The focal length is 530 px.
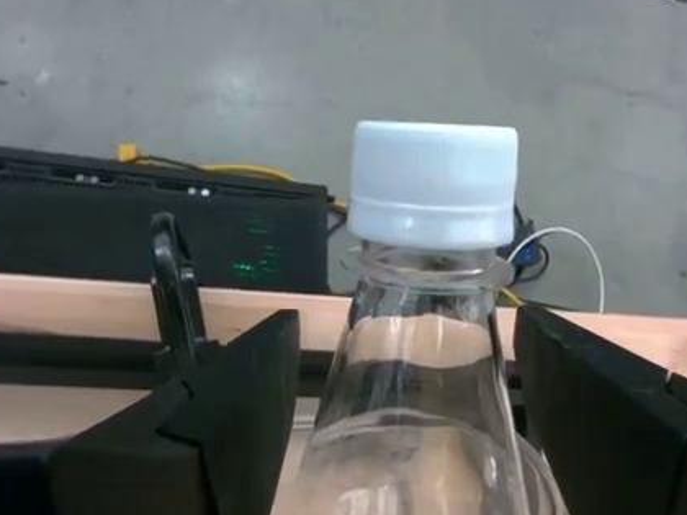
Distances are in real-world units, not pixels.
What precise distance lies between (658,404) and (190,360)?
0.172 m

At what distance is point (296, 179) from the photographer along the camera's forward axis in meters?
1.159

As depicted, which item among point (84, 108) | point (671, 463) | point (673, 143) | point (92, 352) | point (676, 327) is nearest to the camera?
point (671, 463)

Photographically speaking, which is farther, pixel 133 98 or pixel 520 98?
pixel 520 98

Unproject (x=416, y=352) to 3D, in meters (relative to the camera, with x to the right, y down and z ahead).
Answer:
(0.015, 0.019, 0.108)

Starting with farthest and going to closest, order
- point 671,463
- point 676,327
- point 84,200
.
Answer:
point 84,200 → point 676,327 → point 671,463

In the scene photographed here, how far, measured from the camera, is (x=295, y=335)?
9.8 cm

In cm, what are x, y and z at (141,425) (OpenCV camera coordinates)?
(-2.4, 2.0, 6.4)

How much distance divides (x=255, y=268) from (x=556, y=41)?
46.32 inches

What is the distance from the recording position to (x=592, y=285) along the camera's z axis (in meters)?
1.235

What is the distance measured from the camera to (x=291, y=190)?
25.45 inches

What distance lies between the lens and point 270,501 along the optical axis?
0.087 meters

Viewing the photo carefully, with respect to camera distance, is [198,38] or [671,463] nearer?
[671,463]

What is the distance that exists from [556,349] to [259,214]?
21.82 inches

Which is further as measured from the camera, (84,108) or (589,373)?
(84,108)

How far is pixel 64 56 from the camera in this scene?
112.9 centimetres

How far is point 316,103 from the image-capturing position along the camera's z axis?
3.961 ft

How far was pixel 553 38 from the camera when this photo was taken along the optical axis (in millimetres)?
1375

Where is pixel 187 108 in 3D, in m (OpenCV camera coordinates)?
(-0.334, -0.321, 1.151)

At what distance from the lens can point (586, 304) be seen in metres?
1.220

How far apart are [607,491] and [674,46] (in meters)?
1.762

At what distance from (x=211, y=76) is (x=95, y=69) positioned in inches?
9.34

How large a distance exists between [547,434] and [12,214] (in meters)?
0.620
